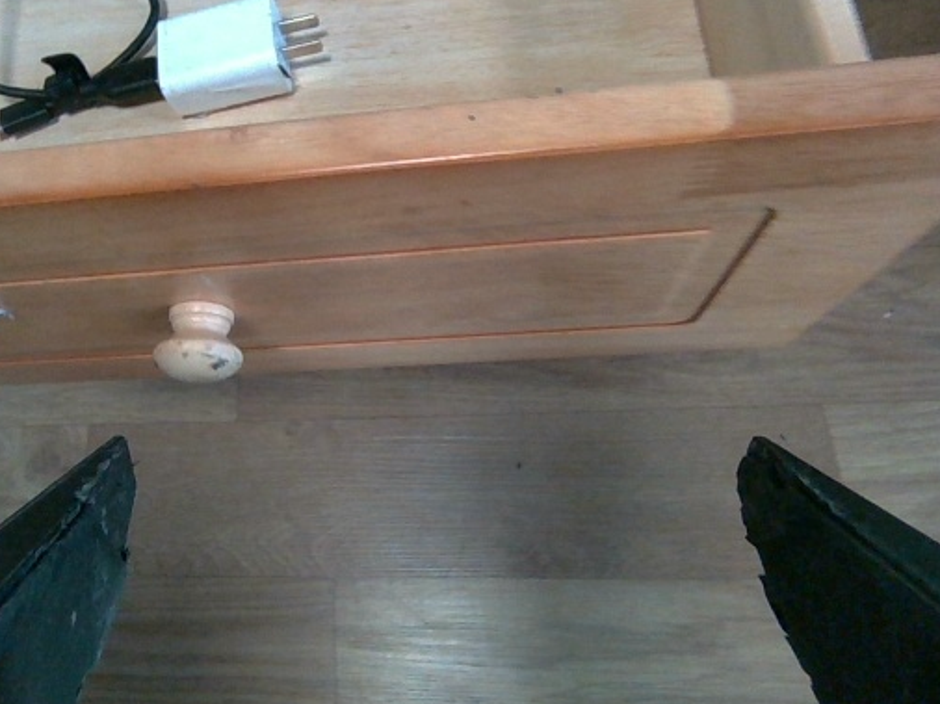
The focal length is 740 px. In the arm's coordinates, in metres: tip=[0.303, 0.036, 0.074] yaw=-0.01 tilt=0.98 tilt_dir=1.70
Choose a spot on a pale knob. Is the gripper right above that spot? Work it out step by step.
Pale knob: pixel (197, 355)
Going straight down, the gripper lands at: (503, 601)
Offset right in the image ≈ -0.070 m
Offset up in the image ≈ 0.047 m
Image right, in the arm's axes = (cos(yaw), sin(yaw)) = (cos(-0.01), sin(-0.01)) = (1.000, -0.010)
Image up, in the arm's axes = (-sin(yaw), cos(yaw)) = (0.010, 1.000)
Move = offset right × image right + offset up × image up = -0.070 × (1.000, -0.010) + 0.047 × (0.010, 1.000) = (-0.070, 0.048) m
Goal = tip + move = (0.303, 0.036) + (-0.070, 0.048) = (0.233, 0.084) m
Length of the move = √((-0.070)² + 0.048²) = 0.085 m
Lined up (within 0.02 m)? 0.085 ≥ 0.02, so no
